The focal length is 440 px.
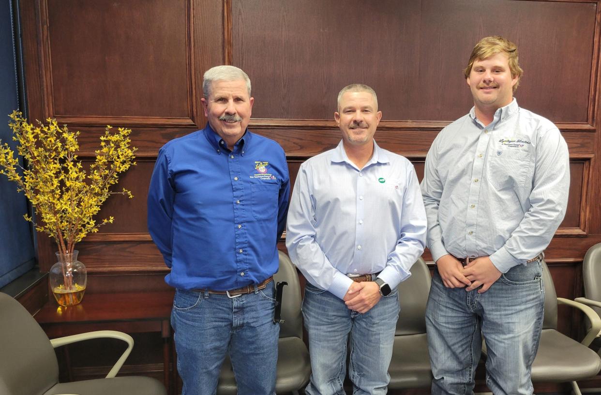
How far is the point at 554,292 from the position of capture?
2541 mm

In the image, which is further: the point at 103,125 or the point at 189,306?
the point at 103,125

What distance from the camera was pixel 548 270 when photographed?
2.62m

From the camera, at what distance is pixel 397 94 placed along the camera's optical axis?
261cm

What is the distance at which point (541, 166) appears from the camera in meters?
1.78

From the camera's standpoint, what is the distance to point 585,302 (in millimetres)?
2504

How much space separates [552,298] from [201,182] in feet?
7.00

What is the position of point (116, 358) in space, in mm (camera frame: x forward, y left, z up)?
(2600, 1098, -958)

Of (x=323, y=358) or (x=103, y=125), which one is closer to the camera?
(x=323, y=358)

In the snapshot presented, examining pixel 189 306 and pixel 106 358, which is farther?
pixel 106 358

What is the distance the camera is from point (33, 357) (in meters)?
1.76

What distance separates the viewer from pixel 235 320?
171 cm

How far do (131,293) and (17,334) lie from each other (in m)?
0.76

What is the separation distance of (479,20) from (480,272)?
1610 millimetres

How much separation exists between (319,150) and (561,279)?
1797 millimetres

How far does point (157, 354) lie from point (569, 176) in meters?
2.37

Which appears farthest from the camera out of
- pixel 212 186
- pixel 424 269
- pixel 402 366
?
pixel 424 269

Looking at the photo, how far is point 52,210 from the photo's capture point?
220 cm

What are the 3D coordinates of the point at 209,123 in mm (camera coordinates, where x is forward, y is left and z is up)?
(1770, 370, 302)

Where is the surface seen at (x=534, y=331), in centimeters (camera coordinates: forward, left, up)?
(188, -101, -58)

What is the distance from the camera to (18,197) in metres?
2.36

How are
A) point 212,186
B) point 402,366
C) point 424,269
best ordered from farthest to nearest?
point 424,269, point 402,366, point 212,186

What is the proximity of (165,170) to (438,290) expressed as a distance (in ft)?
4.32
